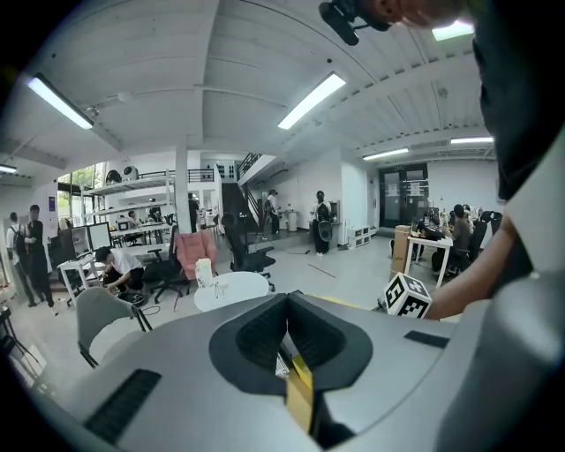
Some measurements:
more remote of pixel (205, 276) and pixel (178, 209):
Pixel (178, 209).
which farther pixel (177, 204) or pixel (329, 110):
Pixel (177, 204).
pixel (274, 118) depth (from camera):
7.0 feet.
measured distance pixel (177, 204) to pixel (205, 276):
8.0 feet.
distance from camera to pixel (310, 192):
14.2 feet.
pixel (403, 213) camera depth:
13.0 feet.
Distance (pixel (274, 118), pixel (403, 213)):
16.8 feet.
